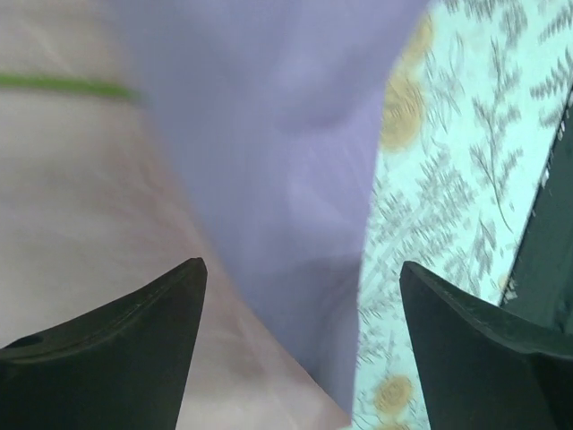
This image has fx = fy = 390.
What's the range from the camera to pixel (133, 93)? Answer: 17.1 cm
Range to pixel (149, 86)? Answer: 17.2 cm
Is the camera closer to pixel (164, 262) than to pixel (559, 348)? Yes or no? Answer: no
